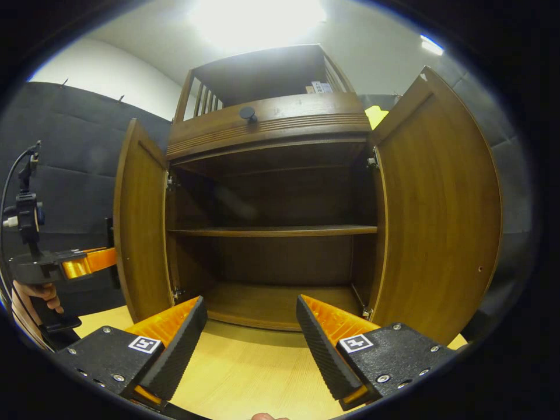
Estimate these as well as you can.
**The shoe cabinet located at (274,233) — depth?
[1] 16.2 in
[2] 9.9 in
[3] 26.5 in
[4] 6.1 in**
1

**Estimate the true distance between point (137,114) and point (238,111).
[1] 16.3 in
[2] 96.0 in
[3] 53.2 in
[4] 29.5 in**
3

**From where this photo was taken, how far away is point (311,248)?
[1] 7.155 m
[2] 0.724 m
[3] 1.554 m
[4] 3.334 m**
2

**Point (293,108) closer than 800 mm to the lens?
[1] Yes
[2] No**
1

